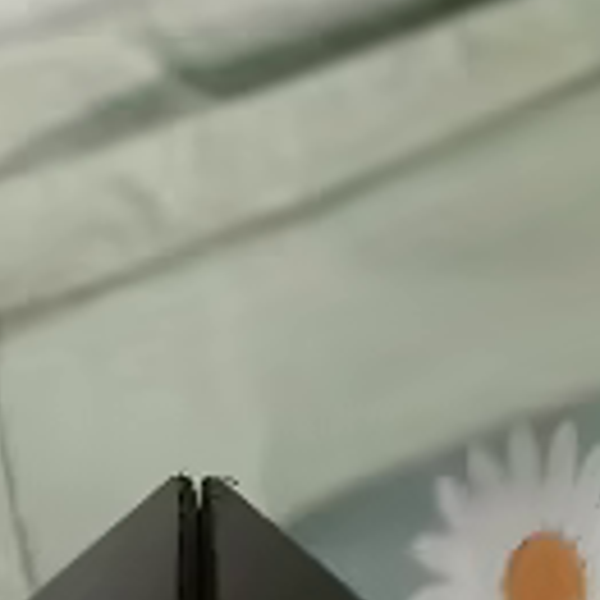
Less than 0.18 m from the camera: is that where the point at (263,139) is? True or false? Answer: False
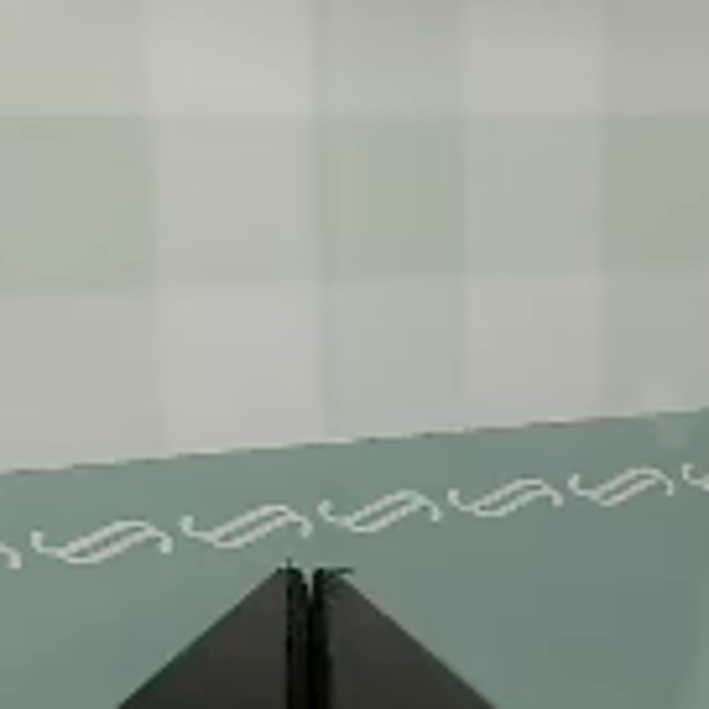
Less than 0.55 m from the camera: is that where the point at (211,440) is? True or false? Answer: True
